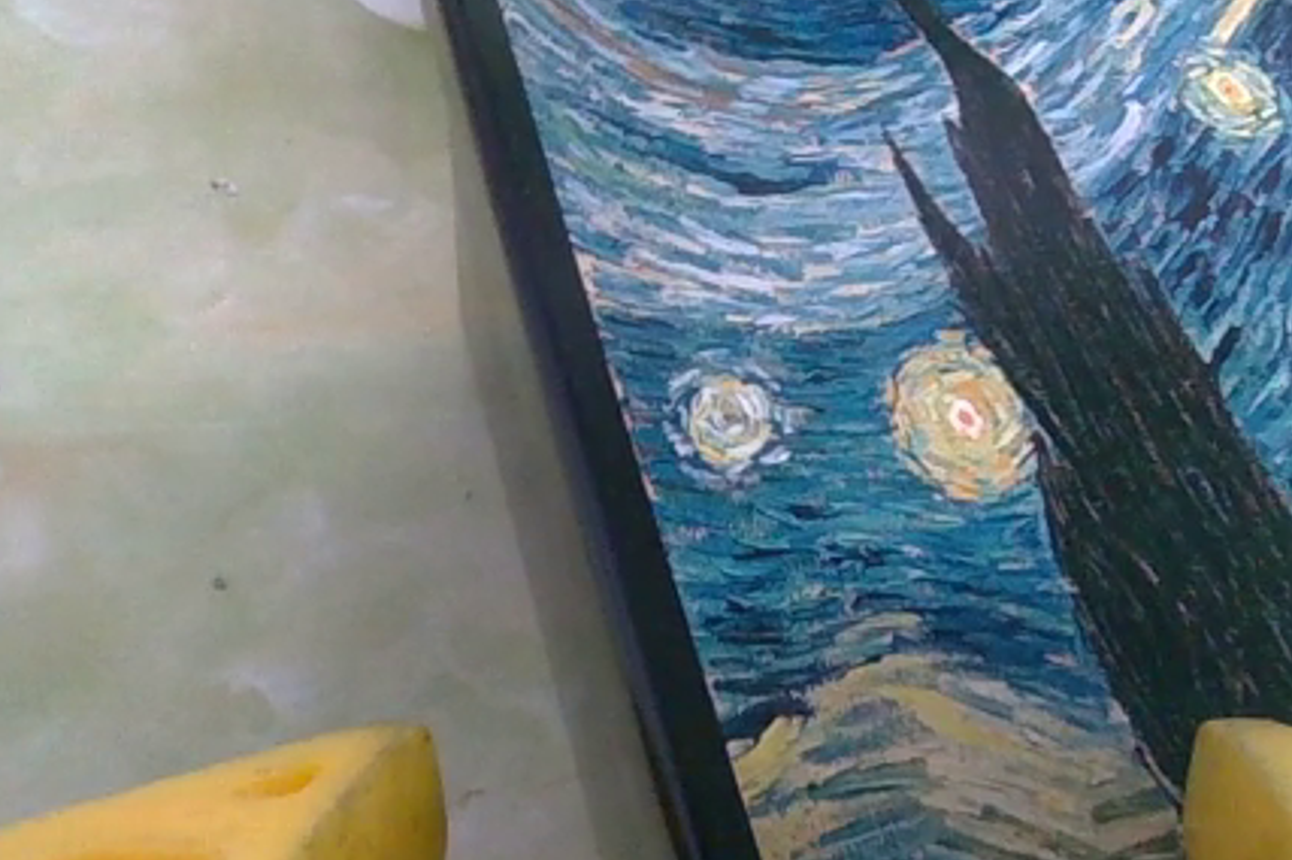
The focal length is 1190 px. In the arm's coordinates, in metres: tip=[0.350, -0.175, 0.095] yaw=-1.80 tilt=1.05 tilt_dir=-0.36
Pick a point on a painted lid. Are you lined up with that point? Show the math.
Painted lid: pixel (1190, 370)
Going straight down, the gripper lands at: (809, 710)
Gap right in the picture: about 0.034 m
Gap up in the picture: about 0.033 m
Picture right, in the arm's axes = (cos(yaw), sin(yaw)) = (cos(-1.80), sin(-1.80)) = (-0.227, -0.974)
Picture up, in the arm's axes = (-sin(yaw), cos(yaw)) = (0.974, -0.227)
Move = gap right * picture right + gap up * picture up = 0.034 * (-0.227, -0.974) + 0.033 * (0.974, -0.227) = (0.024, -0.041) m
New position = tip + move = (0.350, -0.175) + (0.024, -0.041) = (0.374, -0.216) m
Distance to move = sqrt(0.024^2 + (-0.041)^2) = 0.048 m
Lined up (within 0.02 m)? 0.048 >= 0.02, so no
